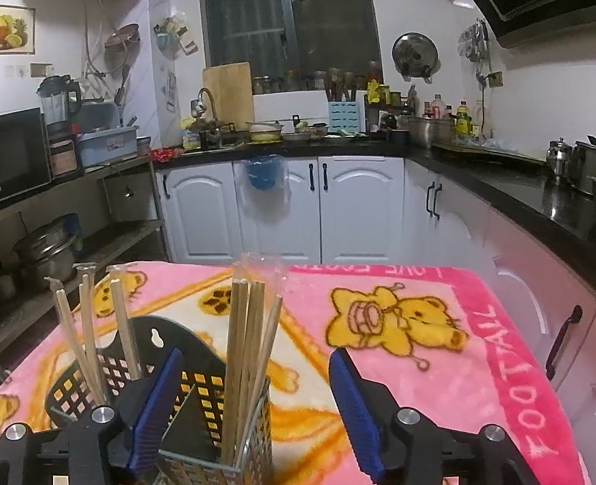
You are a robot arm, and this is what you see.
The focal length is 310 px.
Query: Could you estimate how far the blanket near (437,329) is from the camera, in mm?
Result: 412 millimetres
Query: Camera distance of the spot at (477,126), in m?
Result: 1.455 metres
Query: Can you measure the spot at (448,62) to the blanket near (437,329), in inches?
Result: 75.2 inches
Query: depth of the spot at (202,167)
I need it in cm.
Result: 149.7 centimetres
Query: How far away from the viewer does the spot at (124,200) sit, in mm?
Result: 1565 millimetres
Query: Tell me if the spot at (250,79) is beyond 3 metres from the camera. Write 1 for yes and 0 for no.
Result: 0
